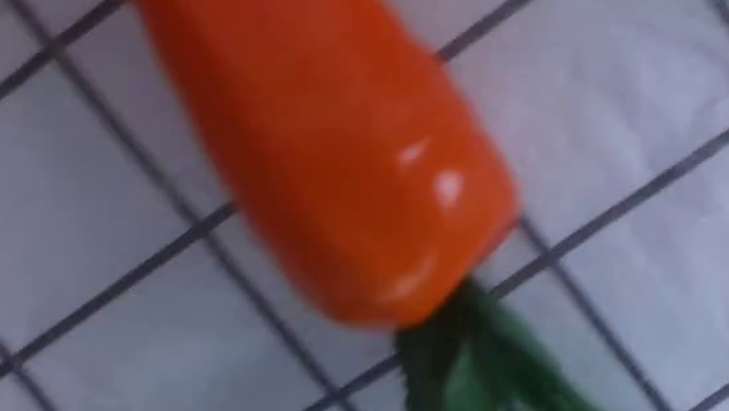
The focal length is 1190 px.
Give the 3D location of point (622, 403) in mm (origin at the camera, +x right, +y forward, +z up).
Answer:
(48, 217, -36)

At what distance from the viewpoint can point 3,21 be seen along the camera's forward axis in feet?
0.701

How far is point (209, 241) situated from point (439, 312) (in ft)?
0.158

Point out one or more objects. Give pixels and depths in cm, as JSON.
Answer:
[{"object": "carrot", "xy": [295, 72], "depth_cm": 18.2}]

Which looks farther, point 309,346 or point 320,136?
point 309,346

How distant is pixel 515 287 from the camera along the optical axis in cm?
21.5

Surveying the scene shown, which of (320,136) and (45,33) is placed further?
(45,33)

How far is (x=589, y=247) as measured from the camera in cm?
21.2

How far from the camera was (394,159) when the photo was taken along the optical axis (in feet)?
0.594

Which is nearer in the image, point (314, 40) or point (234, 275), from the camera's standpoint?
point (314, 40)

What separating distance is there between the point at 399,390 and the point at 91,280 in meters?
0.061

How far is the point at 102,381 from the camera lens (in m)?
0.225

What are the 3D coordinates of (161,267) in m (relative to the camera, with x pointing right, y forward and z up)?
(-0.037, 0.220, -0.011)

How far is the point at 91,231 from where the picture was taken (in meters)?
0.220

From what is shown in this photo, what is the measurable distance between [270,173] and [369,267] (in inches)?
0.81

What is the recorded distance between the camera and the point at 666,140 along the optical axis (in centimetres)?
20.7

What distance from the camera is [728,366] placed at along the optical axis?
0.214 metres
